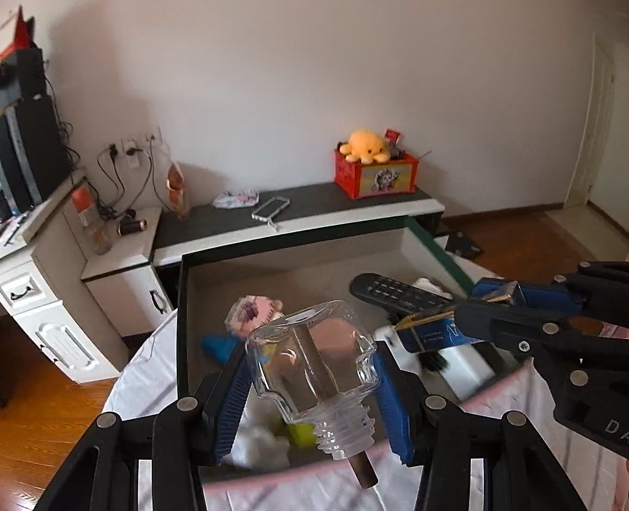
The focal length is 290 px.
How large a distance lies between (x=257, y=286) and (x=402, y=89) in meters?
1.242

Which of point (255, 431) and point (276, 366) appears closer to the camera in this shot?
point (276, 366)

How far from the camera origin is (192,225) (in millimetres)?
1019

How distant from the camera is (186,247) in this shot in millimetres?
917

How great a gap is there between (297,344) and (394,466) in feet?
0.532

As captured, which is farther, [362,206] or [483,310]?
[362,206]

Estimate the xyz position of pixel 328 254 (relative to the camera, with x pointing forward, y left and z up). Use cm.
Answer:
(34.1, -1.6, 0.1)

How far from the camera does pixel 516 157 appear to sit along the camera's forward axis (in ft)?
5.230

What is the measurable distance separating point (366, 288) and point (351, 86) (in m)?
1.097

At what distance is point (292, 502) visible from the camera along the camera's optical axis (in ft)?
0.489

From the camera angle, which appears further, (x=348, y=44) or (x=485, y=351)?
(x=348, y=44)

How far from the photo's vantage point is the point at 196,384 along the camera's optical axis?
198 millimetres

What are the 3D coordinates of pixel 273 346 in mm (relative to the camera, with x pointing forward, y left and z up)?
(102, 15, -34)

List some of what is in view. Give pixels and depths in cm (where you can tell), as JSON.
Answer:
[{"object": "pink box", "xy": [496, 390], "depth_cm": 18.1}, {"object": "clear glass bottle", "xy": [313, 371]}, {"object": "brown stick", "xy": [364, 473]}]

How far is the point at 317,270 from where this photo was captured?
34.3 cm

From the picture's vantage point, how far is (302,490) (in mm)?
157

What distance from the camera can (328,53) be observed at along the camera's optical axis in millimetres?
948

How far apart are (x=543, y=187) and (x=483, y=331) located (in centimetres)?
276.5
